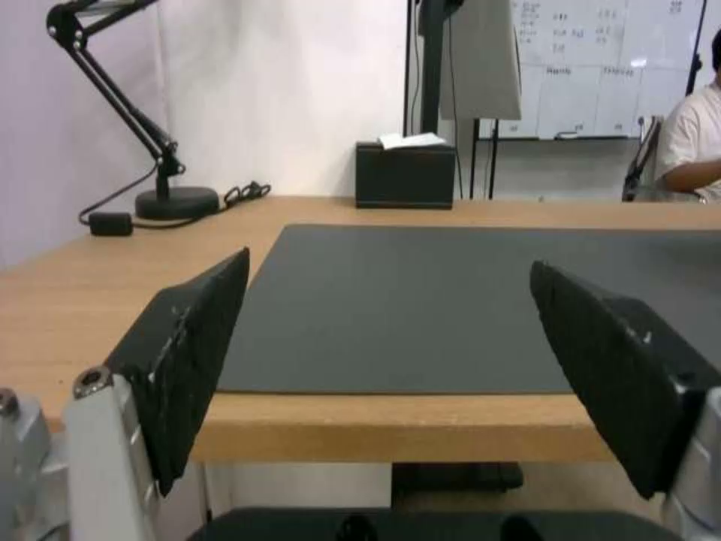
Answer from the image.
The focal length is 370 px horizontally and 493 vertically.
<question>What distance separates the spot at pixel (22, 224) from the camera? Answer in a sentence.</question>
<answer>The camera is 789 millimeters from the spot at pixel (22, 224).</answer>
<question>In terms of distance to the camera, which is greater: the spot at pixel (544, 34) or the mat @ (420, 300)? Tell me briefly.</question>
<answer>Looks like the spot at pixel (544, 34).</answer>
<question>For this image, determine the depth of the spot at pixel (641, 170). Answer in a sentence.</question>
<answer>It's 2074 millimeters away.</answer>
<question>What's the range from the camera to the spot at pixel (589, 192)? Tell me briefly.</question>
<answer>3134 millimeters from the camera.</answer>
